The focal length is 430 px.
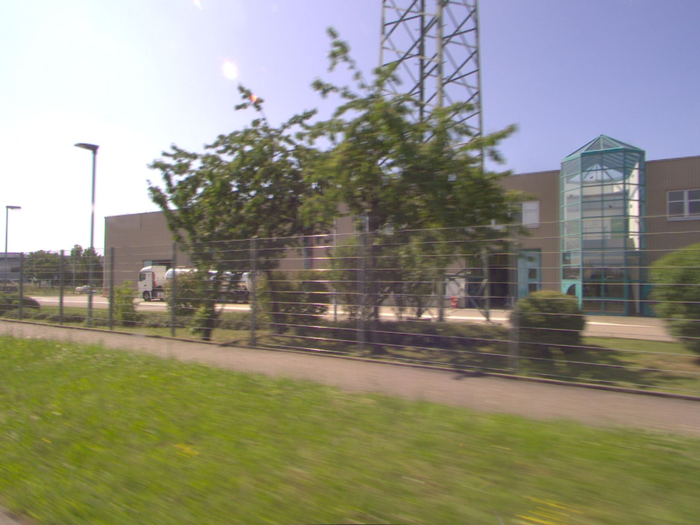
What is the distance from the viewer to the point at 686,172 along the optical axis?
93.9ft

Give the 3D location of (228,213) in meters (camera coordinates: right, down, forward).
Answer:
(-3.04, -1.17, 10.82)

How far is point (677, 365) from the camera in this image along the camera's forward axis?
23.6ft

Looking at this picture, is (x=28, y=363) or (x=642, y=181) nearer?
(x=28, y=363)

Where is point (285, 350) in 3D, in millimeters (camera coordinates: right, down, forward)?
(-1467, 1926, 9783)

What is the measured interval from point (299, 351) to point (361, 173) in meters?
4.18

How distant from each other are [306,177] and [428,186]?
160 inches

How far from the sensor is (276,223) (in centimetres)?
1102

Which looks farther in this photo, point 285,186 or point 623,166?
point 623,166

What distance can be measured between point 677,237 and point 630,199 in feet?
22.0

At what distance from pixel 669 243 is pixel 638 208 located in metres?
3.07

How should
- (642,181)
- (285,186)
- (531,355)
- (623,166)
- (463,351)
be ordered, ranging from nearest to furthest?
(531,355), (463,351), (285,186), (623,166), (642,181)

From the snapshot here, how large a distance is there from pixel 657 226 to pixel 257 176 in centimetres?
2995

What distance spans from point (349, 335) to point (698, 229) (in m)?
29.3

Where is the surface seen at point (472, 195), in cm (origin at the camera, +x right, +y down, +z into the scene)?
(214, -113, 752)

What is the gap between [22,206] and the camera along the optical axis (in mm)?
34667

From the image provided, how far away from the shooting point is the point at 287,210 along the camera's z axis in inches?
473

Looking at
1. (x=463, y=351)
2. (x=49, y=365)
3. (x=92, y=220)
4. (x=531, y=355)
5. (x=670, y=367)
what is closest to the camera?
(x=49, y=365)

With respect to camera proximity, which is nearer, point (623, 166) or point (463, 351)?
point (463, 351)

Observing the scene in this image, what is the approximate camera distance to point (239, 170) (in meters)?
11.2

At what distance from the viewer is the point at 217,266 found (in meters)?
10.7

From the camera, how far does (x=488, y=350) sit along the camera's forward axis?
8982 mm

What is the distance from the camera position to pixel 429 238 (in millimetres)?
9157
